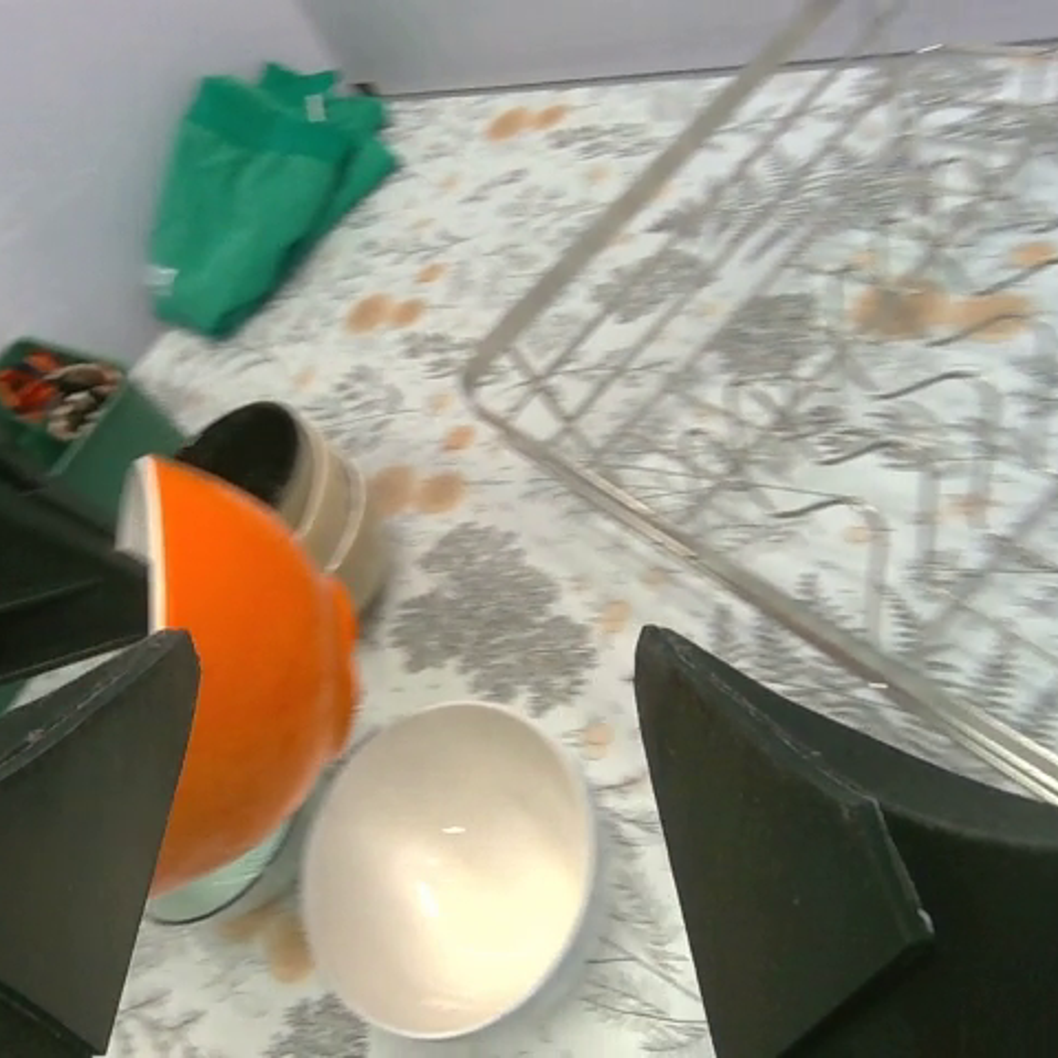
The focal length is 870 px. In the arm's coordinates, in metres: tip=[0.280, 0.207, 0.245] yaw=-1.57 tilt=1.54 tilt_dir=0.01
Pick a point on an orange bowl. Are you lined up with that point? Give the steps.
Orange bowl: pixel (272, 627)
Where the gripper would land, going straight down: (720, 940)
Error right in the picture ≈ -0.054 m
Error up in the picture ≈ 0.036 m
Picture right, in the arm's axes = (cos(yaw), sin(yaw)) = (cos(-1.57), sin(-1.57)) = (0.001, -1.000)
Picture up, in the arm's axes = (-sin(yaw), cos(yaw)) = (1.000, 0.001)
Move = error right * picture right + error up * picture up = -0.054 * (0.001, -1.000) + 0.036 * (1.000, 0.001) = (0.036, 0.054) m
Goal = tip + move = (0.280, 0.207) + (0.036, 0.054) = (0.316, 0.261) m
Length of the move = sqrt(0.036^2 + 0.054^2) = 0.065 m
Lined up (within 0.02 m)? 0.065 >= 0.02, so no
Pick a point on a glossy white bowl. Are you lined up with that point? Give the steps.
Glossy white bowl: pixel (452, 843)
Where the gripper would land, going straight down: (720, 940)
Error right in the picture ≈ -0.097 m
Error up in the picture ≈ 0.046 m
Picture right, in the arm's axes = (cos(yaw), sin(yaw)) = (cos(-1.57), sin(-1.57)) = (0.001, -1.000)
Picture up, in the arm's axes = (-sin(yaw), cos(yaw)) = (1.000, 0.001)
Move = error right * picture right + error up * picture up = -0.097 * (0.001, -1.000) + 0.046 * (1.000, 0.001) = (0.046, 0.097) m
Goal = tip + move = (0.280, 0.207) + (0.046, 0.097) = (0.326, 0.304) m
Length of the move = sqrt(0.046^2 + 0.097^2) = 0.107 m
Lined up (within 0.02 m)? 0.107 >= 0.02, so no
